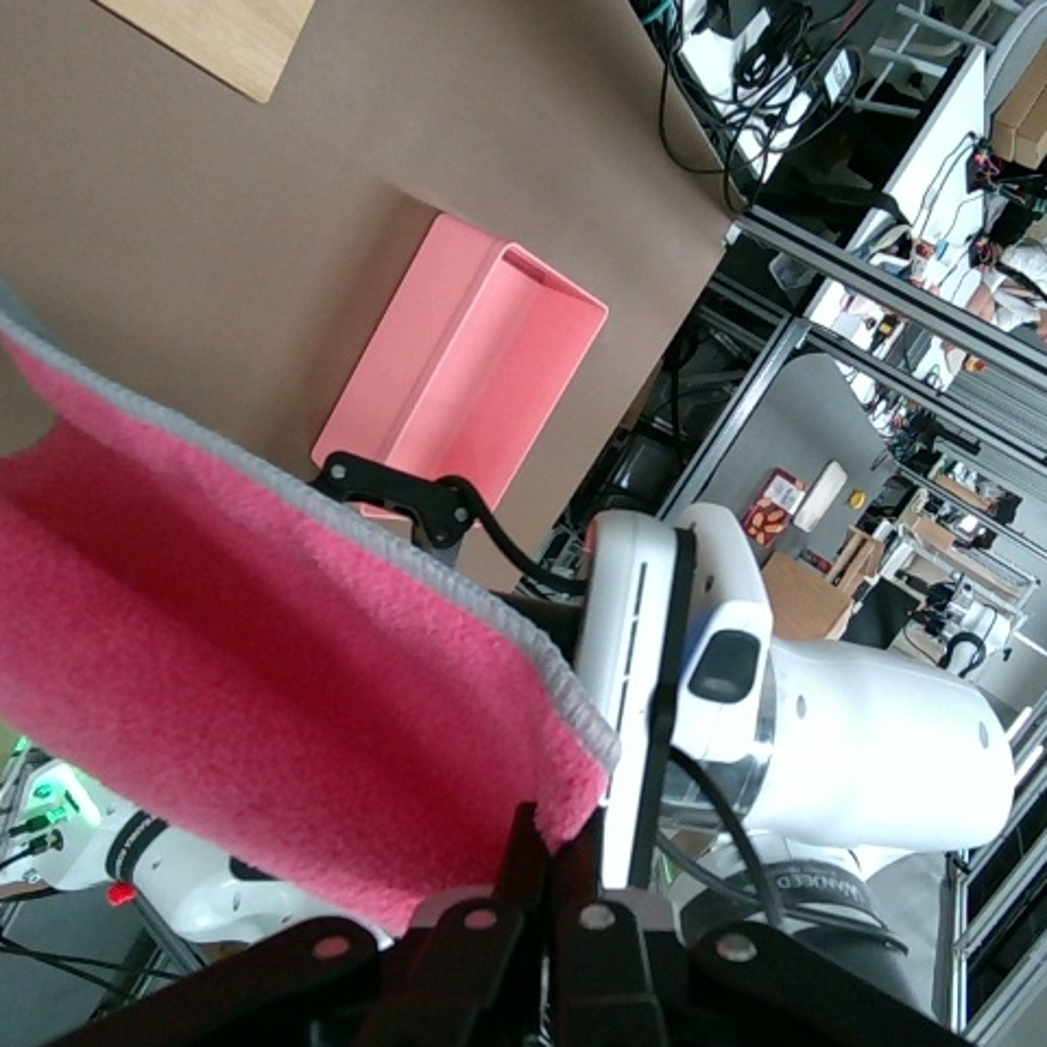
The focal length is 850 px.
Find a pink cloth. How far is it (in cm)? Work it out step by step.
Position in the image: (199, 631)
Edge pixels: (90, 771), (280, 471)
Size in pixels = sqrt((280 - 90)^2 + (771 - 471)^2) = 355 px
Physical size: about 7.4 cm
Distance = focal length * physical size / size in pixels = 850 * 7.4 / 355 = 17.7 cm
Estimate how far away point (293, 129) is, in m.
0.69
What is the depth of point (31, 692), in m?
0.17
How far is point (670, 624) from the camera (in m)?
0.28
